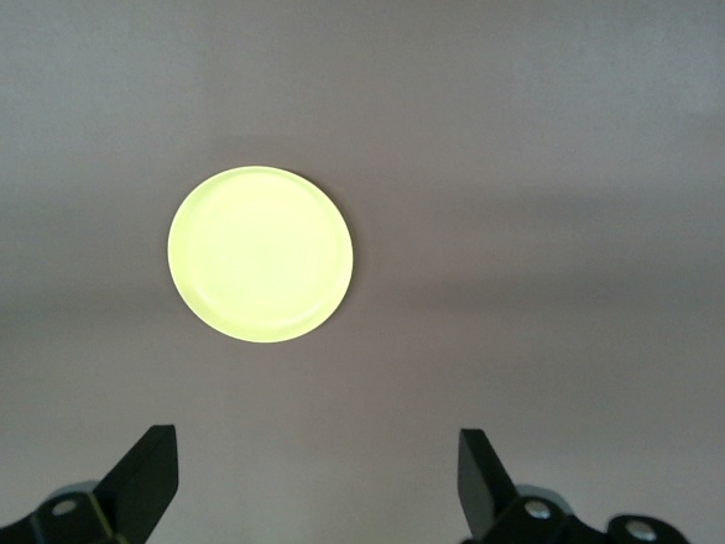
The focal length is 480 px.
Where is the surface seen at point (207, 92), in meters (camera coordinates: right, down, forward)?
(-0.147, -0.170, 0.446)

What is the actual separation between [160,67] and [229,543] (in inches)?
22.57

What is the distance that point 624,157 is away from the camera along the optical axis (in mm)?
476

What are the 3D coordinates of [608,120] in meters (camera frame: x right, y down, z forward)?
(0.239, -0.148, 0.465)

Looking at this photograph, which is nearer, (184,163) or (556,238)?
(184,163)

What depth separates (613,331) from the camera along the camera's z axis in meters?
0.54

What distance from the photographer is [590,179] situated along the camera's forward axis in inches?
19.00

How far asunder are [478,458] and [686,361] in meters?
0.54

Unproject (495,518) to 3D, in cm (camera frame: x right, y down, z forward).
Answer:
(3.1, 5.8, 11.4)

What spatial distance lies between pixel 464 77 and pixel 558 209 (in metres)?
0.16

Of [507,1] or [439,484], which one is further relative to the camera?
[439,484]

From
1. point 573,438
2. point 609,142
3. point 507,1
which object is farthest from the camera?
point 573,438

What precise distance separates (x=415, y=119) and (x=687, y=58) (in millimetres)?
261

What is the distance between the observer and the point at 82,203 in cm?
47.5

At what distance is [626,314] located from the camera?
0.53 m

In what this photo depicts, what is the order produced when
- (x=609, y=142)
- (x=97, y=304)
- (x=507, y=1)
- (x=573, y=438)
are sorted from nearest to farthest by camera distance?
(x=507, y=1), (x=609, y=142), (x=97, y=304), (x=573, y=438)

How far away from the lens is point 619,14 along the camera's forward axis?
436mm

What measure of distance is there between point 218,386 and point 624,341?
1.515 ft

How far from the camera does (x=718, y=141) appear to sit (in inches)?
18.68

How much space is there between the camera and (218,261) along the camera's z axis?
494mm

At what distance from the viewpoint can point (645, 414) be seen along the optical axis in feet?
1.87

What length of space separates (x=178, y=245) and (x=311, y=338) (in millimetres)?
171

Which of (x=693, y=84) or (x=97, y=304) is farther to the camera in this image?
(x=97, y=304)
